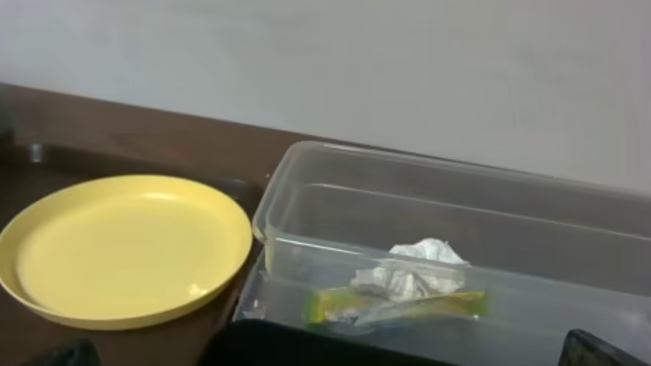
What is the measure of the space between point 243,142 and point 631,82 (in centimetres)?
45.7

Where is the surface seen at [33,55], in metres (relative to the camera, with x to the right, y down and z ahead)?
(-0.401, -0.175, 0.638)

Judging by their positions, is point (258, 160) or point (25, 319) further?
point (258, 160)

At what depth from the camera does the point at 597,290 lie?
36.5 centimetres

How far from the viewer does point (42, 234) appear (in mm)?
364

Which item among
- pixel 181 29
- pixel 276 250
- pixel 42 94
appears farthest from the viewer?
pixel 42 94

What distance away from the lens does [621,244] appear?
35.8cm

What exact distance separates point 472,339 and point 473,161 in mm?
336

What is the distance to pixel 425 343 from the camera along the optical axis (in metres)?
0.307

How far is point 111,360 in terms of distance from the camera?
276 millimetres

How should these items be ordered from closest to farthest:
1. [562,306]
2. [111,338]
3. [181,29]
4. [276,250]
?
[276,250] → [111,338] → [562,306] → [181,29]

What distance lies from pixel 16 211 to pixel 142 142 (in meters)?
0.178

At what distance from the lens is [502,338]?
1.042 ft

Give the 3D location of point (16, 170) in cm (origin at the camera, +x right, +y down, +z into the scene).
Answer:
(-30.5, -1.3, 45.3)

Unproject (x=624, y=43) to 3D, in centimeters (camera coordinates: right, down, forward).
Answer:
(32.9, -15.3, 51.9)

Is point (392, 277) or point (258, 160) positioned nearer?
point (392, 277)

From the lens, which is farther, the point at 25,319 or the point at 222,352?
the point at 25,319

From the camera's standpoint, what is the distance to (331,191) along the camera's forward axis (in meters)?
0.356

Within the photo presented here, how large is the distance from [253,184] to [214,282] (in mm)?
160

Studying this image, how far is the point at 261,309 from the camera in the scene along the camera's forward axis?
0.322m

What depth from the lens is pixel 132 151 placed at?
527 millimetres

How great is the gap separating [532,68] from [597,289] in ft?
0.928

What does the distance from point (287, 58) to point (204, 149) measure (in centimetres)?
15.4
